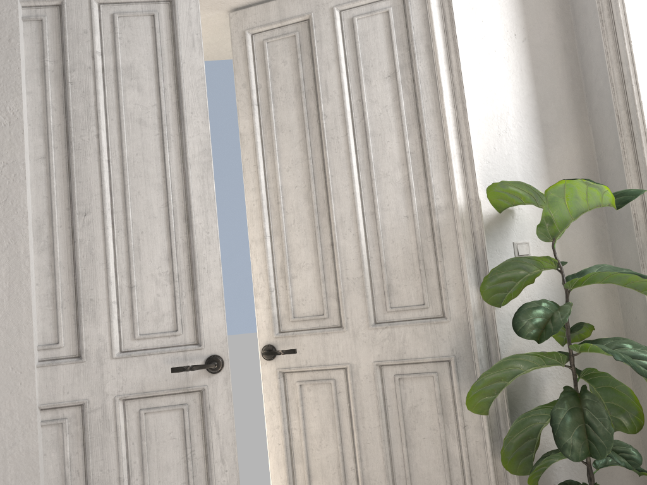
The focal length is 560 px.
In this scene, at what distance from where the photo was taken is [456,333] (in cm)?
253

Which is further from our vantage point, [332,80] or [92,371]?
[332,80]

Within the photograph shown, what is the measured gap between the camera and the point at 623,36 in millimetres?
2370

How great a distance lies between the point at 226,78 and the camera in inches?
1554

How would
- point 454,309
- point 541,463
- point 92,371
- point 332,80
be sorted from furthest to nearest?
point 332,80 → point 454,309 → point 92,371 → point 541,463

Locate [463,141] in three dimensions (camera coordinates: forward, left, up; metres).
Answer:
(2.58, -0.65, 0.49)

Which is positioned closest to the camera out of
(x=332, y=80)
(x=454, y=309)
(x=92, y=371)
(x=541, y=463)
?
(x=541, y=463)

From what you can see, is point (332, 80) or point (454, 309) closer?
point (454, 309)

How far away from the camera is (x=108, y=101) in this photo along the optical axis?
2512mm

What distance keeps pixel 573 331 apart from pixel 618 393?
1.03 feet

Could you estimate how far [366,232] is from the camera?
2.71 meters

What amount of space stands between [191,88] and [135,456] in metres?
1.62

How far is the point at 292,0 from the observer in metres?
2.90

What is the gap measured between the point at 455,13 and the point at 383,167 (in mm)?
812

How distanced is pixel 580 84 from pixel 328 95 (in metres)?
1.22

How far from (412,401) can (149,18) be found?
2.14 meters

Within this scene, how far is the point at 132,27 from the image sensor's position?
2.56 meters

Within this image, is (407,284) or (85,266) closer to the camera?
(85,266)

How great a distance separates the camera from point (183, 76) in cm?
254

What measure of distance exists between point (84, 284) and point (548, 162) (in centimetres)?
216

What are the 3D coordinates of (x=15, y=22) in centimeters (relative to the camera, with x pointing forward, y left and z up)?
(247, 136, 99)

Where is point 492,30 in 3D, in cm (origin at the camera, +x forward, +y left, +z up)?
(269, -81, 104)

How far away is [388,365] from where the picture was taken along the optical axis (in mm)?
2632
